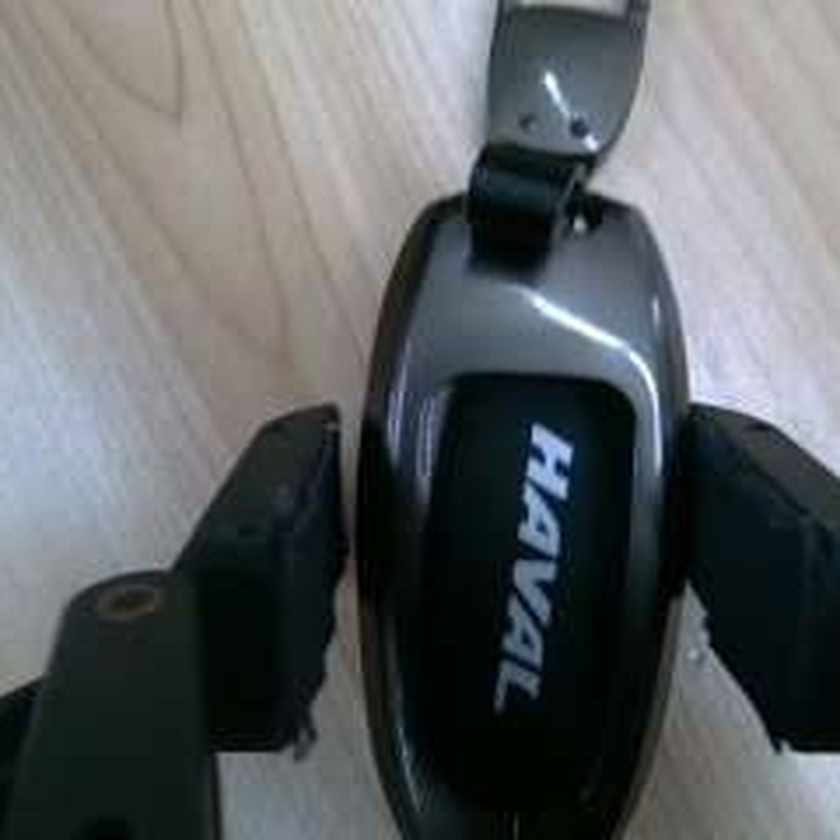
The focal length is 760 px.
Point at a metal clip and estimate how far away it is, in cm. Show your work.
Pixel: (568, 50)
Edges: (493, 64), (635, 84)
Apparent size = sqrt((635 - 493)^2 + (84 - 64)^2) = 143 px
True size: about 1.9 cm
Distance from the camera = focal length * true size / apparent size = 760 * 1.9 / 143 = 10.1 cm
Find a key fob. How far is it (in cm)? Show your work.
Pixel: (516, 575)
Edges: (358, 514), (666, 514)
Apparent size = 666 - 358 = 308 px
True size: about 3.4 cm
Distance from the camera = focal length * true size / apparent size = 760 * 3.4 / 308 = 8.4 cm
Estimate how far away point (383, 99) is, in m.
0.112
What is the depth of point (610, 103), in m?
0.100
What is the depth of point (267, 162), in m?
0.112
